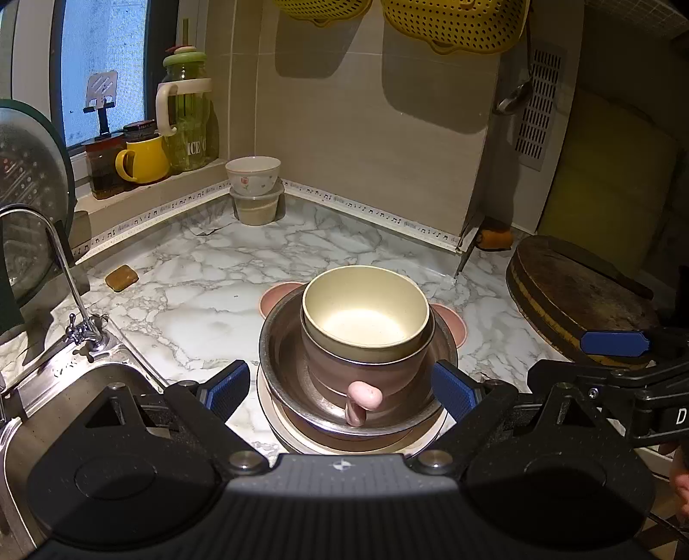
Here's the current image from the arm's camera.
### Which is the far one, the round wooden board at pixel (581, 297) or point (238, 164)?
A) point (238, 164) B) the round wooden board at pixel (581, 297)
A)

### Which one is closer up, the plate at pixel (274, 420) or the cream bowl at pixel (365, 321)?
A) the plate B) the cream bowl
A)

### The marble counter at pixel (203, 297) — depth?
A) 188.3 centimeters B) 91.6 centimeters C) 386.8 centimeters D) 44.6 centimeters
D)

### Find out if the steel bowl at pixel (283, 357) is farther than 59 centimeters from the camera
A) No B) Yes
A)

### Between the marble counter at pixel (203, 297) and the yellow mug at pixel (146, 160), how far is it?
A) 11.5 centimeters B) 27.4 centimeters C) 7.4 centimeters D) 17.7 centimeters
B)

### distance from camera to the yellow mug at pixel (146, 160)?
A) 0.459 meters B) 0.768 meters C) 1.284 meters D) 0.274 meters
A)

